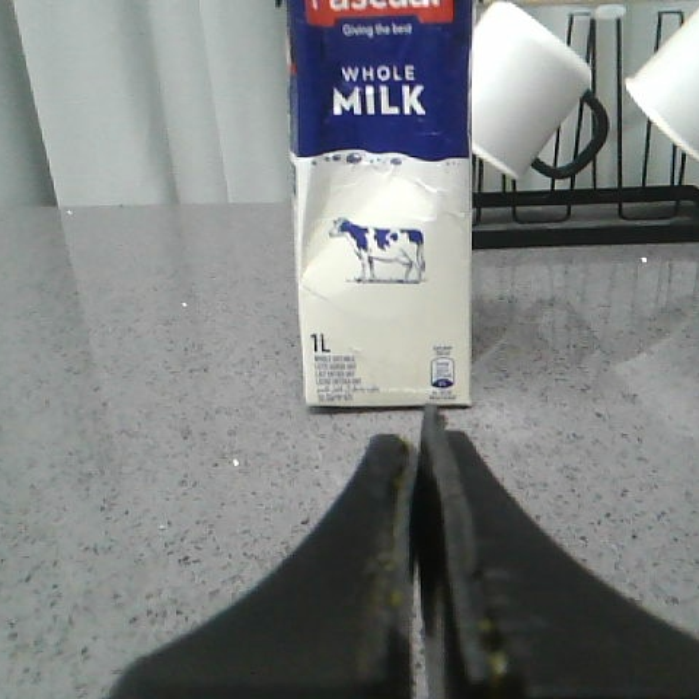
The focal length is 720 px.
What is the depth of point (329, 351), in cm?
31.1
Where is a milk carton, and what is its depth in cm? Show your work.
Pixel: (379, 66)
Opposite edges: (294, 203), (469, 203)
Size in pixels = 469 − 294 = 175 px
True size ≈ 7.0 cm
Distance from the camera = focal length × true size / size in pixels = 720 × 7.0 / 175 = 28.8 cm
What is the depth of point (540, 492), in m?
0.267
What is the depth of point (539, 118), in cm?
48.6
